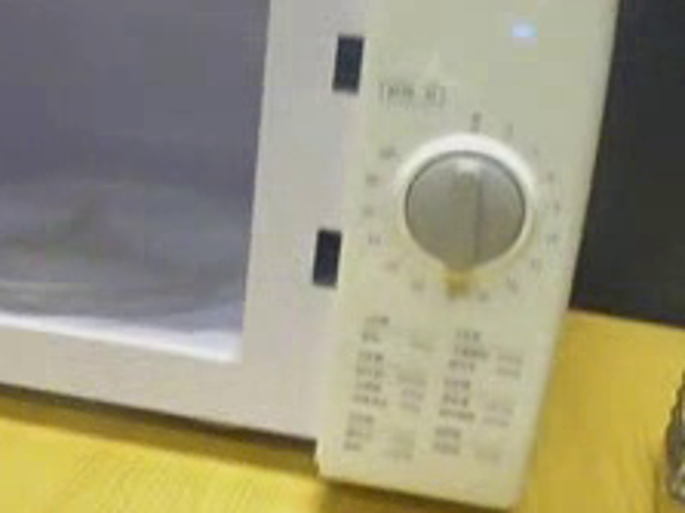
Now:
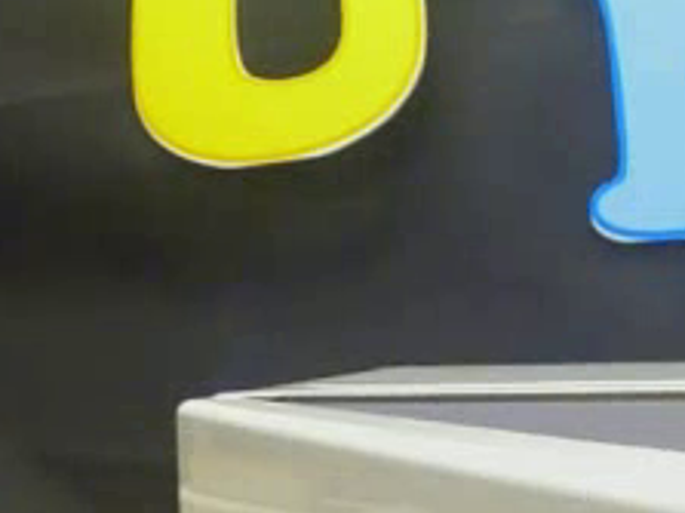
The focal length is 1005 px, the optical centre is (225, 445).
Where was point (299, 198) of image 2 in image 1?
out of view
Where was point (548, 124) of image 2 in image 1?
out of view
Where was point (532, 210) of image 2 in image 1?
out of view
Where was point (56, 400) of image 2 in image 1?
out of view
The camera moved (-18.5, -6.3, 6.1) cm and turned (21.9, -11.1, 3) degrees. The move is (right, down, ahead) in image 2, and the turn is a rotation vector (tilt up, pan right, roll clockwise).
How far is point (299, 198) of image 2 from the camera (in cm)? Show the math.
Match in image 1: out of view, so can't triangulate
Depth ~ 75.4 cm
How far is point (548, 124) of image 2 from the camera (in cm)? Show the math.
Match in image 1: out of view, so can't triangulate
Depth ~ 65.9 cm
